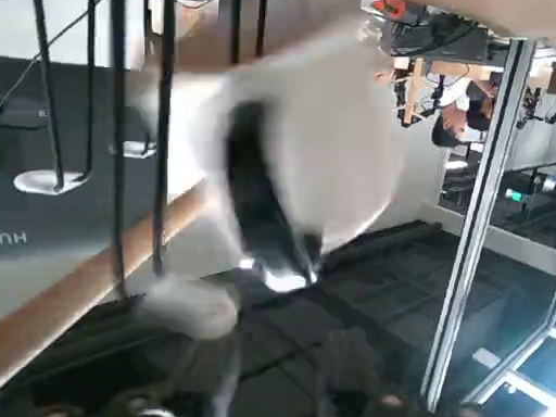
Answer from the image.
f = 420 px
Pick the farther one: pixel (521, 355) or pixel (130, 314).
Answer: Pixel (130, 314).
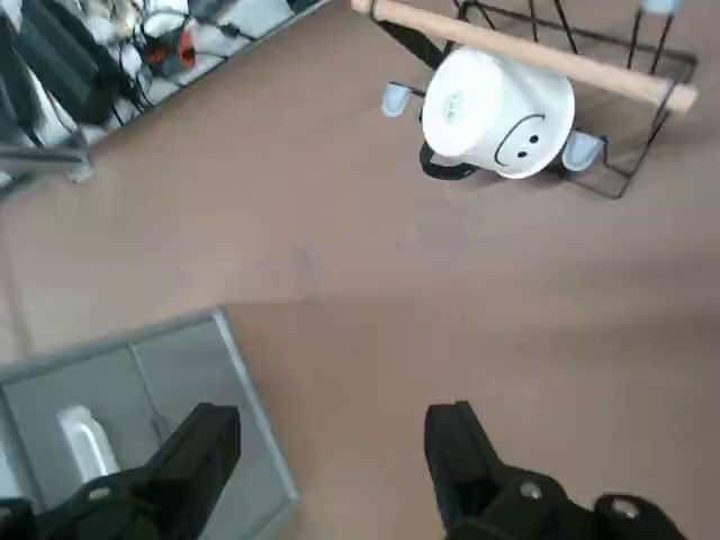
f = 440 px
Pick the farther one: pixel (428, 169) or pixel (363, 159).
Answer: Pixel (363, 159).
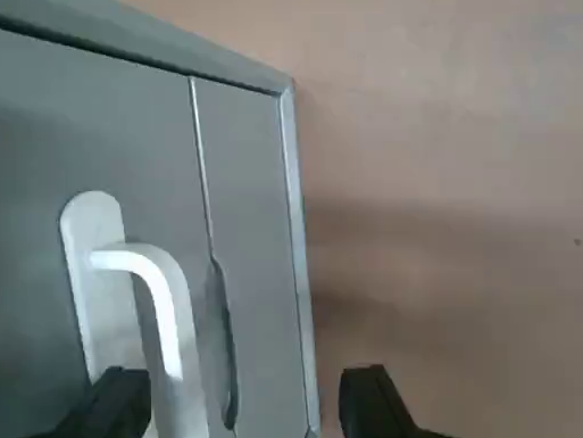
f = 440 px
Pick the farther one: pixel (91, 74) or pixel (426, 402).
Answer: Pixel (426, 402).
